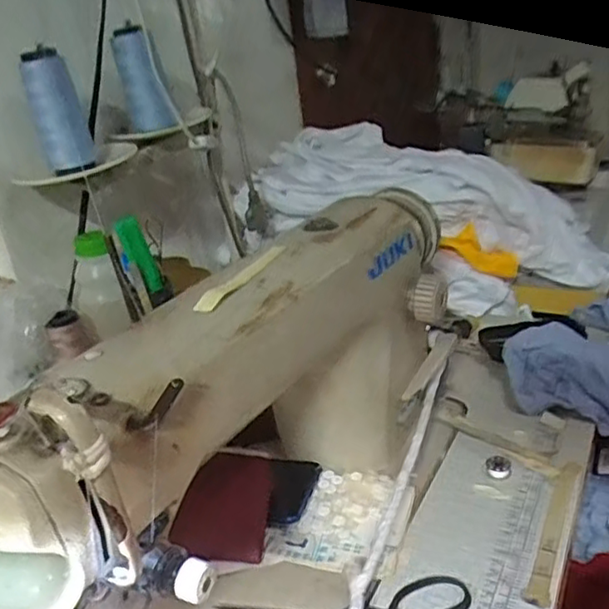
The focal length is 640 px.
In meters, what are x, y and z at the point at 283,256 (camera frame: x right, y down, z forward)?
(-0.015, -0.034, 0.453)

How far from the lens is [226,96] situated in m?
0.796

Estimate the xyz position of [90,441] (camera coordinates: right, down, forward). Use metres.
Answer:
(-0.084, 0.054, 0.252)

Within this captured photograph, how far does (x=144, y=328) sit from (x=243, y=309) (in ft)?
0.201

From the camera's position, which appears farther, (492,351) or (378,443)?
(492,351)

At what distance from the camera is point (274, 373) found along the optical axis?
392mm

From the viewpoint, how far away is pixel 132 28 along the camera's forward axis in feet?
2.216

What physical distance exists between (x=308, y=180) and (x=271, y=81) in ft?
1.255

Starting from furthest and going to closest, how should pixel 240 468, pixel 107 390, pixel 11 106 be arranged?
pixel 11 106
pixel 240 468
pixel 107 390

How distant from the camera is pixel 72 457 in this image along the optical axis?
0.247 m

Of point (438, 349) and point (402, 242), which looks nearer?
point (402, 242)

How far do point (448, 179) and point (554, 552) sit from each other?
0.495 meters

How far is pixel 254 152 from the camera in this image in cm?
102.8

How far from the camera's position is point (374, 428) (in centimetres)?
55.3

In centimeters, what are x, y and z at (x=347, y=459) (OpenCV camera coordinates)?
(3.7, 13.5, 55.7)

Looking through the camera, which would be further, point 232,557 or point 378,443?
point 378,443

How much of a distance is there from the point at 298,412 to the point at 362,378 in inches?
2.50

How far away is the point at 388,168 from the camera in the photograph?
85.3 centimetres

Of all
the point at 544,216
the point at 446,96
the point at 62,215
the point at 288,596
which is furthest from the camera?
the point at 446,96

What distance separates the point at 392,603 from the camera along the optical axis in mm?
436

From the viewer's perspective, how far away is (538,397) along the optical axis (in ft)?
2.041

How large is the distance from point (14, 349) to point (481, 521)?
18.97 inches

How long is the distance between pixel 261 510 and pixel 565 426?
297 millimetres
